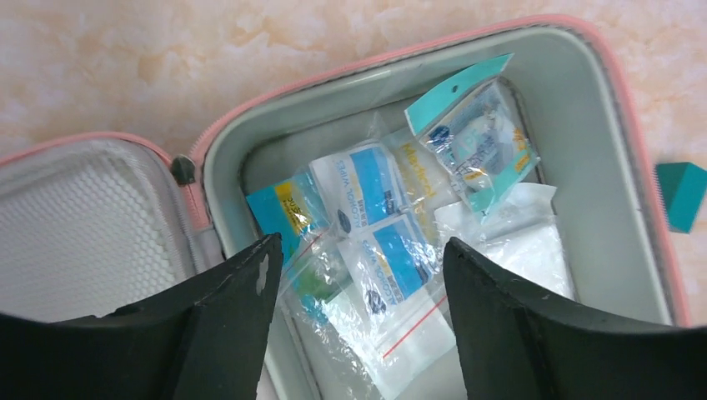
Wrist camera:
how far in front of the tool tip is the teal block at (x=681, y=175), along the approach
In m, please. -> Still 0.108 m.
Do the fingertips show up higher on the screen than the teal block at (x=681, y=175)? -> No.
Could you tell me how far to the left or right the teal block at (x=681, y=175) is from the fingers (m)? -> About 0.244 m to the right.
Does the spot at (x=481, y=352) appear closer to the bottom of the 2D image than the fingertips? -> Yes.
